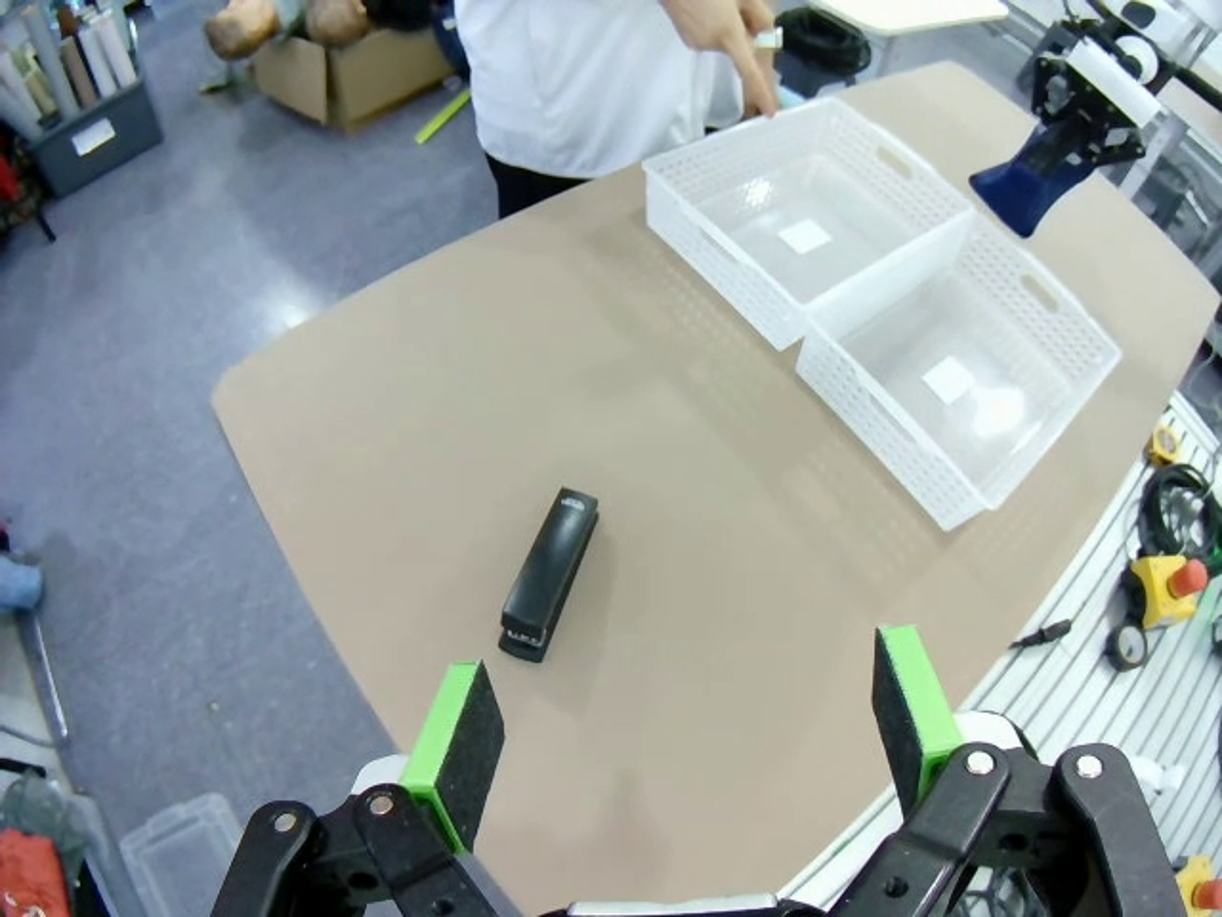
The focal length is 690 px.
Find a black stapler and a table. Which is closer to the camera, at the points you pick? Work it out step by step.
Black stapler: pixel (550, 575), depth ≈ 44.3 cm
Table: pixel (384, 440), depth ≈ 53.3 cm
Comparison: 44.3 < 53.3
Closer to the camera: black stapler
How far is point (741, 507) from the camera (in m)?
0.530
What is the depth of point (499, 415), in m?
0.551
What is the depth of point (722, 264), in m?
0.585
